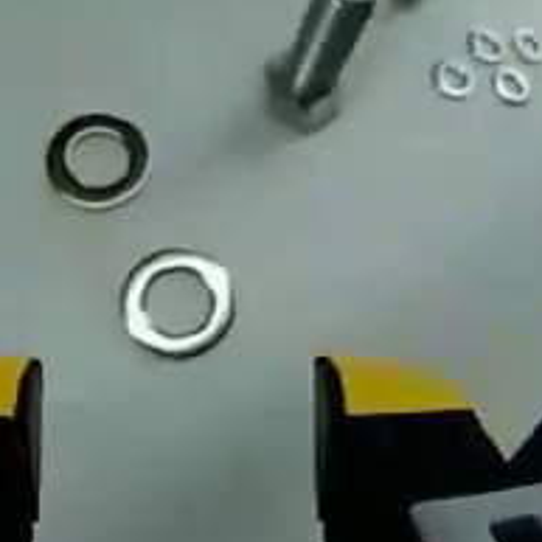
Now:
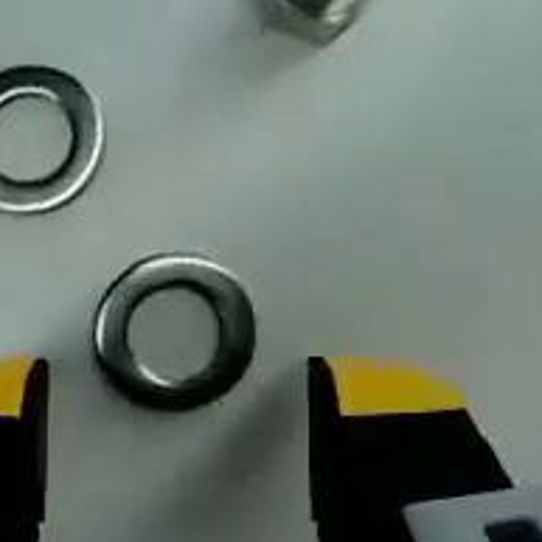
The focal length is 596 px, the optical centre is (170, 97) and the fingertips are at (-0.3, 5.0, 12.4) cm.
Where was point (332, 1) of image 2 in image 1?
[316, 103]
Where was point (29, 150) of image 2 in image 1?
[98, 168]
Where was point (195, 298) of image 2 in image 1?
[197, 282]
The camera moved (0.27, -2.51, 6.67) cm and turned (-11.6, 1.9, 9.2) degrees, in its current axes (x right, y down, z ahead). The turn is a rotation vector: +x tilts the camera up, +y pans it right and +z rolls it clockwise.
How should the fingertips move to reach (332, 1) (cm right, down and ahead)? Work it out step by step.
Same point in image 1: (316, 103)
Lens distortion: small
Corrected for the turn = (316, 103) rotated by (11.6, -1.9, -9.2) degrees = (288, -41)
Shift in x = 288 - 332 = -44 px
Pixels from centre = 288 - 170 = 118 px
Depth = (focal length · move right - pixels from centre · move ahead) / shift = (596 · 0.27 - 118 · 6.67) / (-44) = (160.92 - 787.06) / (-44) = -626.14 / (-44) = 14.2 cm
Right of the camera ≈ 4.0 cm
Down from the camera ≈ -2.4 cm
From the fingertips = (right, down, depth) - fingertips = (4.0, -2.4, 14.2) - (-0.3, 5.0, 12.4) = (4.3, -7.4, 1.8) cm
Between the fingers? no
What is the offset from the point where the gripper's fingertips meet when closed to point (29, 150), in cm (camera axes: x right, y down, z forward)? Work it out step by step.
Same point in image 1: (98, 168)
Lens distortion: small
Corrected for the turn = (98, 168) rotated by (11.6, -1.9, -9.2) degrees = (81, 60)
Shift in y = 60 - 150 = -90 px
Pixels from centre = 60 - 97 = -37 px
Depth = (focal length · move down - pixels from centre · move ahead) / shift = (596 · (-2.51) - (-37) · 6.67) / (-90) = (-1495.96 - (-246.79)) / (-90) = -1249.17 / (-90) = 13.9 cm
Right of the camera = (x - centre x) · depth / focal length = (29 - 170) · 13.9 / 596 = -3.3 cm
Down from the camera = (y - centre y) · depth / focal length = (150 - 97) · 13.9 / 596 = 1.2 cm
From the fingertips = (right, down, depth) - fingertips = (-3.3, 1.2, 13.9) - (-0.3, 5.0, 12.4) = (-3.0, -3.8, 1.5) cm
Between the fingers? no
